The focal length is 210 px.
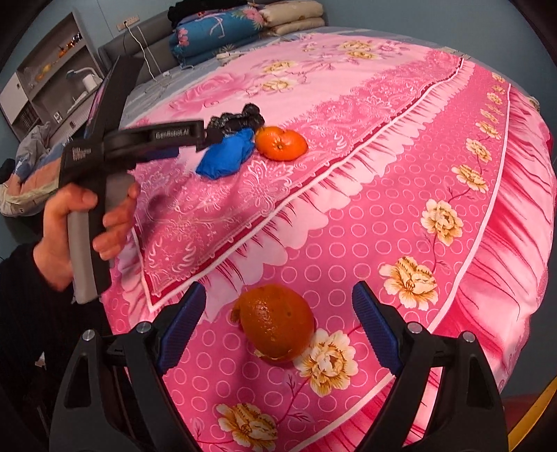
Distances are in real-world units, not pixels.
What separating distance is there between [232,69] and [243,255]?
759 mm

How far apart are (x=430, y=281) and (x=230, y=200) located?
223 millimetres

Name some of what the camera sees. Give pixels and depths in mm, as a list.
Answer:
- bedspread (400, 195): 200 mm

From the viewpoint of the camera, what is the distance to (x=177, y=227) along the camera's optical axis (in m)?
0.242

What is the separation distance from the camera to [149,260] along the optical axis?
21.8 cm

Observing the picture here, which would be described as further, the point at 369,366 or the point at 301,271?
the point at 301,271

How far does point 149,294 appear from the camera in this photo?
19.0cm

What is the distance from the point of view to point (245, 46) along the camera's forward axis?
105.2 cm

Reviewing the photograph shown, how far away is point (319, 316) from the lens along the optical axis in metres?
0.153

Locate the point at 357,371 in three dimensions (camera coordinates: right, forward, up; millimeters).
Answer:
(56, 123, -107)

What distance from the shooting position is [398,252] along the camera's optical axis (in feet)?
0.543

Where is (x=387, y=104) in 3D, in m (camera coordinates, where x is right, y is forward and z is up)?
(0.187, 0.296, 0.213)

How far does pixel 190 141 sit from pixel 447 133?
34.6cm

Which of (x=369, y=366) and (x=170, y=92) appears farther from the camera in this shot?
(x=170, y=92)

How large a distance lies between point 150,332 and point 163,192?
27.5 centimetres

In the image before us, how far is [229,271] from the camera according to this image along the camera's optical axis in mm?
192

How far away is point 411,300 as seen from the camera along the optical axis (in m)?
0.140

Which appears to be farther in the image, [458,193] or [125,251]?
[125,251]
